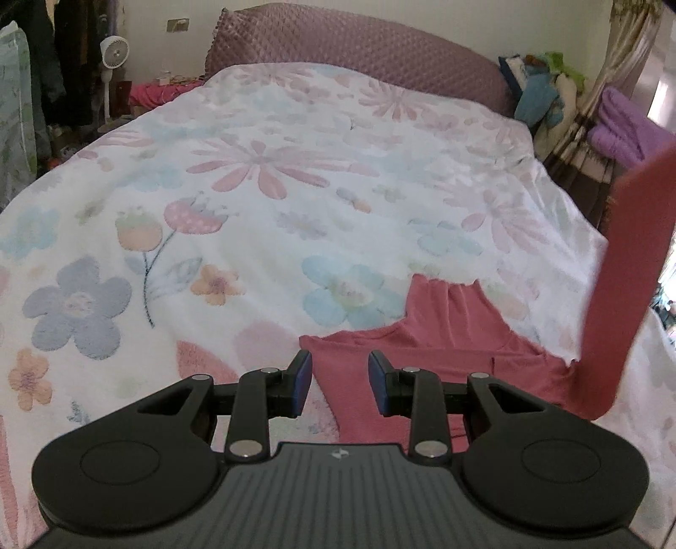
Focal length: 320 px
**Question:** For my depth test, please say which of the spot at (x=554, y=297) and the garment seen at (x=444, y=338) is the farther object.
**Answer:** Probably the spot at (x=554, y=297).

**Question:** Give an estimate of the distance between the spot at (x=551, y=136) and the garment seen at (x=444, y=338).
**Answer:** About 187.5 cm apart.

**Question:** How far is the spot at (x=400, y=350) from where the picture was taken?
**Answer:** 38.4 cm from the camera.

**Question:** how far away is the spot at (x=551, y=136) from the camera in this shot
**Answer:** About 148.4 cm.

